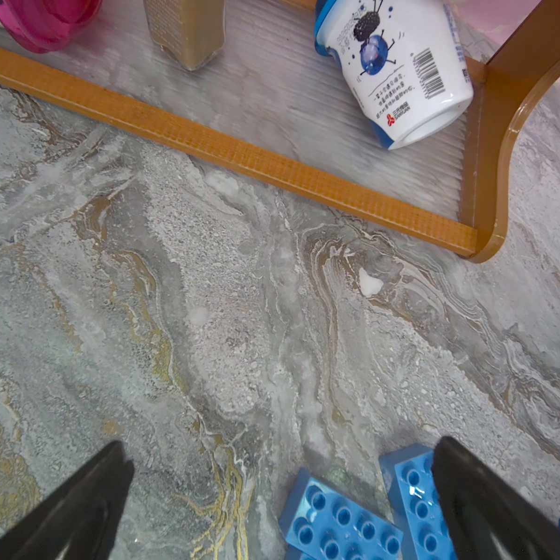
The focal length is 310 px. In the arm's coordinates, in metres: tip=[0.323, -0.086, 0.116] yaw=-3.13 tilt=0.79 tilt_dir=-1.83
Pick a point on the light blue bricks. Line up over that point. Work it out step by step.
Light blue bricks: at (343, 522)
Where the gripper would land: (238, 412)
Gap right in the image ≈ 0.055 m
Gap up in the image ≈ -0.052 m
Image right, in the arm's axes = (cos(yaw), sin(yaw)) = (cos(-3.13), sin(-3.13)) = (-1.000, -0.012)
Image up, in the arm's axes = (-sin(yaw), cos(yaw)) = (0.012, -1.000)
Move = gap right · image right + gap up · image up = 0.055 · (-1.000, -0.012) + (-0.052) · (0.012, -1.000) = (-0.056, 0.051) m
New position = tip + move = (0.323, -0.086) + (-0.056, 0.051) = (0.267, -0.035) m
Distance to move = √((-0.056)² + 0.051²) = 0.076 m
Already lined up (within 0.02 m)? 0.076 ≥ 0.02, so no
